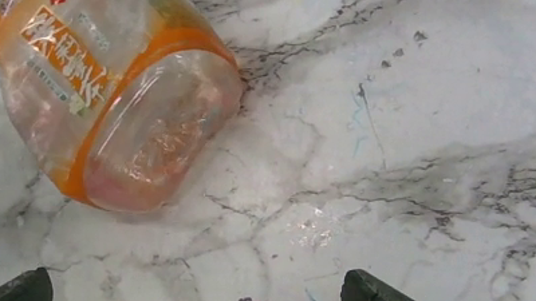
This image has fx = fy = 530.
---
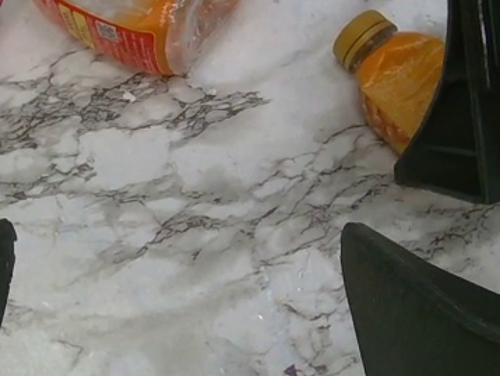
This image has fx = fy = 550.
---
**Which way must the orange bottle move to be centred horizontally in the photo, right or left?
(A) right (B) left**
B

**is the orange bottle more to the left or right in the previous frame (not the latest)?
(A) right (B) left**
B

